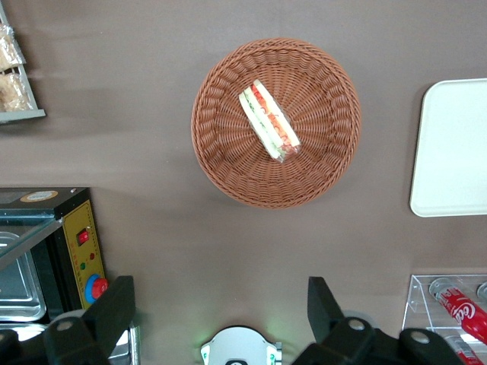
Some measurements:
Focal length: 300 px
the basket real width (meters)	0.289
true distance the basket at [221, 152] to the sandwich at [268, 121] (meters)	0.135
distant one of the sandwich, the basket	basket
